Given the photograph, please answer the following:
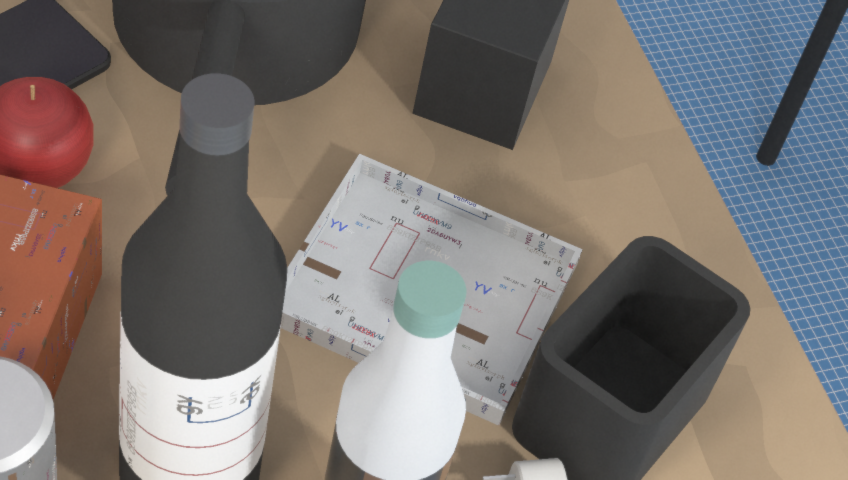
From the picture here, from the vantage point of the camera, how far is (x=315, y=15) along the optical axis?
1.06 m

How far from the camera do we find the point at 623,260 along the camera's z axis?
96.8 cm

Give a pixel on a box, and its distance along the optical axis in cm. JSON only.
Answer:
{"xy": [487, 64], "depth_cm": 106.9}

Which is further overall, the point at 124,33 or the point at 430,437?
the point at 124,33

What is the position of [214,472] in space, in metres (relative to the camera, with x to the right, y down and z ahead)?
(-0.106, 0.117, 0.873)

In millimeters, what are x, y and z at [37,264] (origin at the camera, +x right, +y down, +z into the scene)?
(-206, 13, 923)

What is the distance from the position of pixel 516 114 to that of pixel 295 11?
15.5 cm

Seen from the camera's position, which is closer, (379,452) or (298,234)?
(379,452)

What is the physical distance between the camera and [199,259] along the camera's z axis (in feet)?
2.48

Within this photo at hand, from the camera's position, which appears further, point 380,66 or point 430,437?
point 380,66

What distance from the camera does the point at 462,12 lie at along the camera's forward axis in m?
1.07

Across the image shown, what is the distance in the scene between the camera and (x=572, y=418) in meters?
0.93

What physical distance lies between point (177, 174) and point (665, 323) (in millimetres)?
379

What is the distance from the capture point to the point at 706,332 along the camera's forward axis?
996mm

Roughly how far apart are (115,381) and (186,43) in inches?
8.89

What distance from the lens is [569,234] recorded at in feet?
3.55

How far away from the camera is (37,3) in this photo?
1.13m

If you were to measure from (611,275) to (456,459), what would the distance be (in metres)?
0.14
